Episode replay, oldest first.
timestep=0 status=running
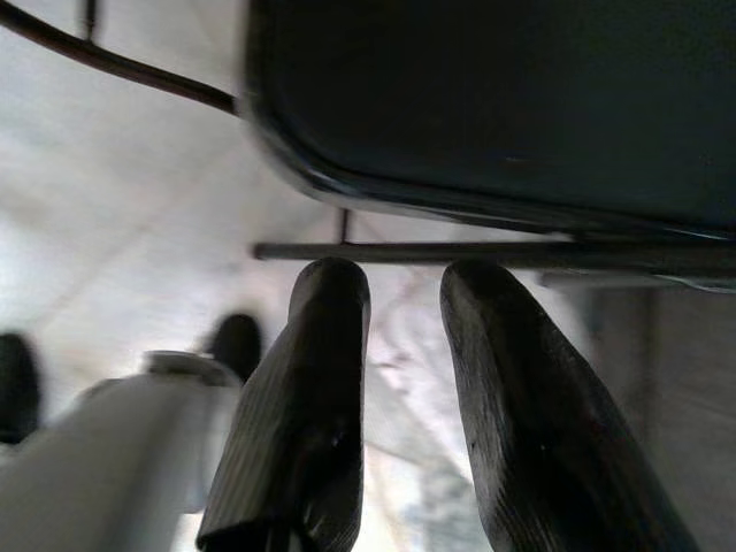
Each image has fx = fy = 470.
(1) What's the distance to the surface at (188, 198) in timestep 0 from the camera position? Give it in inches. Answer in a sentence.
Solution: That's 24.4 in.
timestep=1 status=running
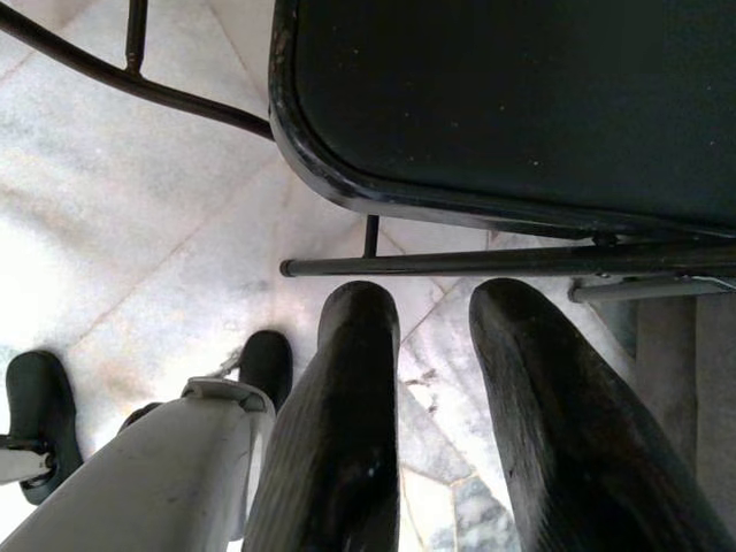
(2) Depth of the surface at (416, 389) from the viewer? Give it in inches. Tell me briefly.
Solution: Somewhere near 26.5 in.
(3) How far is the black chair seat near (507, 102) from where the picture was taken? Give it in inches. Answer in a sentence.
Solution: That's 11.4 in.
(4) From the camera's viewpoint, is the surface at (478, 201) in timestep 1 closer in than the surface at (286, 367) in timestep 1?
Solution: yes
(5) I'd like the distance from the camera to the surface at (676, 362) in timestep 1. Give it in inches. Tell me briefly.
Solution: Maybe 21.9 in.
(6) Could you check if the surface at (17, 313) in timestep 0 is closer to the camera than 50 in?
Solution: yes
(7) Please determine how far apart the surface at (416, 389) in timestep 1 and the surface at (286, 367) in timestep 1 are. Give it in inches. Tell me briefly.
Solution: Around 7.5 in.
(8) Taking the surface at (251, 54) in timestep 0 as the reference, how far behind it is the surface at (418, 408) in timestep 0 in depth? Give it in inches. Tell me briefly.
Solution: 16.4 in farther.
